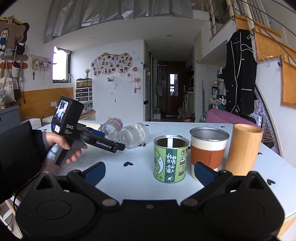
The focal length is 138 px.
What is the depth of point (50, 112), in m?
2.073
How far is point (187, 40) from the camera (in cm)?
220.1
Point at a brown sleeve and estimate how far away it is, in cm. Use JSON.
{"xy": [203, 157], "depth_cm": 24.1}
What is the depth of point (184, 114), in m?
3.865
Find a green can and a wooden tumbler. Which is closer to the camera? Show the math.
Green can: at (170, 159), depth ≈ 25.1 cm
Wooden tumbler: at (243, 148), depth ≈ 21.8 cm
Depths: 21.8 < 25.1
Answer: wooden tumbler
